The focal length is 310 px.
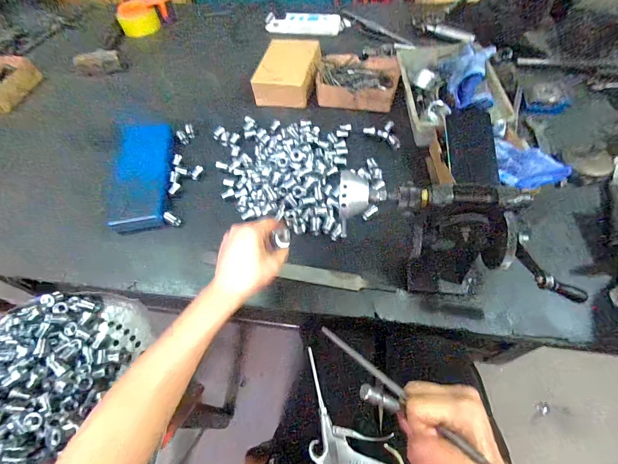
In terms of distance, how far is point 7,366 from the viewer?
1.428 ft

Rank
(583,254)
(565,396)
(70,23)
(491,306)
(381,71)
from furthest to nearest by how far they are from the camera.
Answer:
(70,23)
(565,396)
(381,71)
(583,254)
(491,306)

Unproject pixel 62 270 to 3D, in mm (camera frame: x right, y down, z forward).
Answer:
(-589, 92, 745)

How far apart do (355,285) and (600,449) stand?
0.898m

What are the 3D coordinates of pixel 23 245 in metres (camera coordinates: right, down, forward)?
(-0.640, 0.030, 0.700)

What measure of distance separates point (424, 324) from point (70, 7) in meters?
1.536

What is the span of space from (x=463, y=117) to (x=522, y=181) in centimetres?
16.0

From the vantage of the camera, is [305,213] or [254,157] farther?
[254,157]

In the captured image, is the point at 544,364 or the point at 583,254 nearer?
the point at 583,254

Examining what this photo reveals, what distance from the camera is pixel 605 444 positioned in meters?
0.801

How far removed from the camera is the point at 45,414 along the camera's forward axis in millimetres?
394

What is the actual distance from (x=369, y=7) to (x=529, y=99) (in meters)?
1.091

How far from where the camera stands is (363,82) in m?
0.693

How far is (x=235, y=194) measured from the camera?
0.558 metres

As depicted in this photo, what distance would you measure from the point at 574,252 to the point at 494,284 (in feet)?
0.534

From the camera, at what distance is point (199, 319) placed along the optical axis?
1.057ft

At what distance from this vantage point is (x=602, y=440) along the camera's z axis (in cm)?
80.7

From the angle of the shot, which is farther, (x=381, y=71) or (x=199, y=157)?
(x=381, y=71)

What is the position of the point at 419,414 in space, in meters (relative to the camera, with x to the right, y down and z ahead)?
(0.086, 0.143, 0.245)

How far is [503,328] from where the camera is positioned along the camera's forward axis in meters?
0.428

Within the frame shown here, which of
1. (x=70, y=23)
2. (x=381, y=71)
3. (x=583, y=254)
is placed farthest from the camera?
(x=70, y=23)

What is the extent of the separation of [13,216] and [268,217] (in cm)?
60.4

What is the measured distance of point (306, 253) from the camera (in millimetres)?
502
